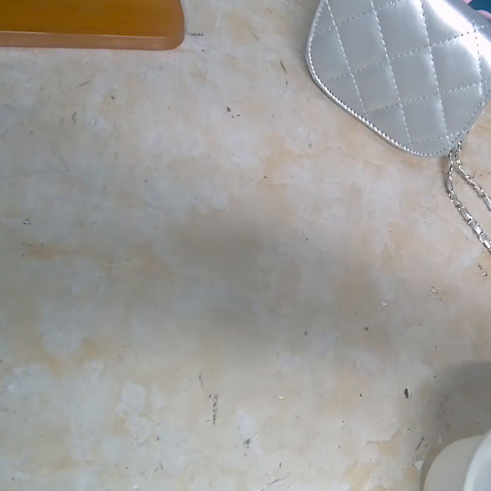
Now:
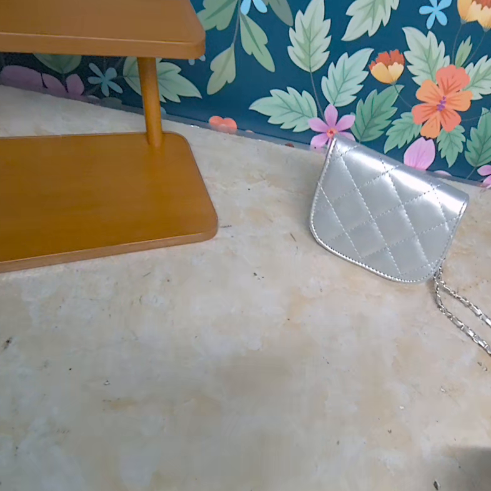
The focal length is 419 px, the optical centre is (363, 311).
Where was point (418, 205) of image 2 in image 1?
[449, 51]
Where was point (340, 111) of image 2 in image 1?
out of view
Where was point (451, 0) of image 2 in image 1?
out of view
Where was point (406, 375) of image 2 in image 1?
[396, 267]
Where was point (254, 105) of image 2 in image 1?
out of view
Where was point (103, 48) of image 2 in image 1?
out of view
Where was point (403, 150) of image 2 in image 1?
out of view
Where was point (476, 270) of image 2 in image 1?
out of view
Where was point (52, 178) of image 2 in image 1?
out of view
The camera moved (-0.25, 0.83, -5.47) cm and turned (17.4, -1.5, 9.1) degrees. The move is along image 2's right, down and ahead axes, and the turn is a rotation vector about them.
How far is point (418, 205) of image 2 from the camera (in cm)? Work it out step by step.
Match in image 1: (449, 51)
Lens distortion: small, but non-square pixels can throw off triangulation
Depth by eye ≈ 37.7 cm
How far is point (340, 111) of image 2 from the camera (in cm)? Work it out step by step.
Match in image 1: out of view, so can't triangulate
Depth by eye ≈ 50.0 cm
